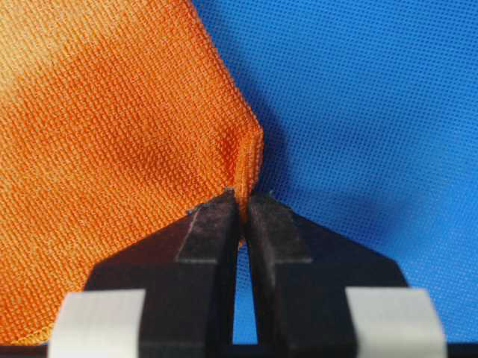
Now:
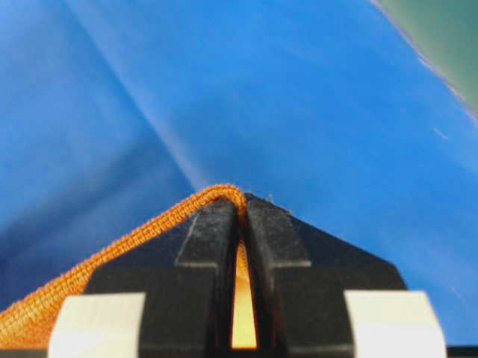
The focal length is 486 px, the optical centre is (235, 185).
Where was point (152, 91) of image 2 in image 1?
out of view
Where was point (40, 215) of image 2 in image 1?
out of view
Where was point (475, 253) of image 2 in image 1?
out of view
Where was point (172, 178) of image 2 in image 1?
out of view
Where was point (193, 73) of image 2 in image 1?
out of view
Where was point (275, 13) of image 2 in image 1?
out of view
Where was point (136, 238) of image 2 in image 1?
moved
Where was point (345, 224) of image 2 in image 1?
out of view
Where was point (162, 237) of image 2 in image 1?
on the gripper
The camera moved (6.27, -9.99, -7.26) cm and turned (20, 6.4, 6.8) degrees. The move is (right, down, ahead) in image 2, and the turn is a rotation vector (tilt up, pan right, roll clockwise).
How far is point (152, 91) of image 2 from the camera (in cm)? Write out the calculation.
In image 1: out of view, so can't triangulate
Estimated depth ≈ 29.8 cm
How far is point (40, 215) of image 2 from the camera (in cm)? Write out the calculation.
In image 1: out of view, so can't triangulate
Estimated depth ≈ 27.5 cm
